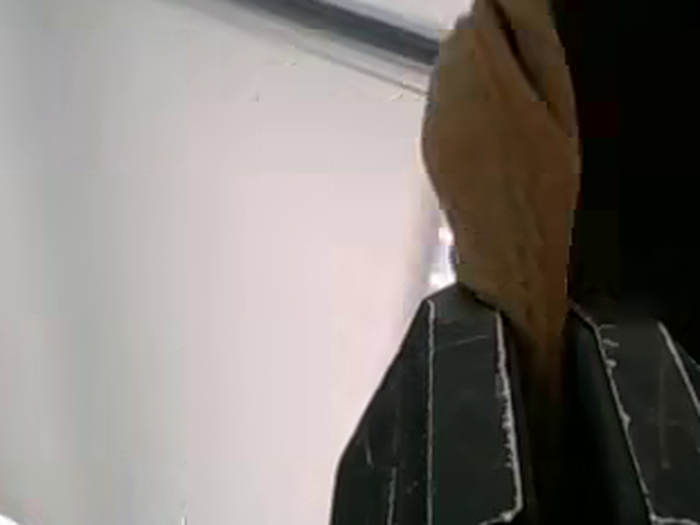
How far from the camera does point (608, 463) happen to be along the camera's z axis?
2.56 inches

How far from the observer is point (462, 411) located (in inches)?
2.72

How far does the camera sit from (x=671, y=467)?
0.207 feet

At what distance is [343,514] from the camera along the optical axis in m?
0.07

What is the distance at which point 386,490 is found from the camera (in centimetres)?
6.7

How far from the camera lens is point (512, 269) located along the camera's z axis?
84mm
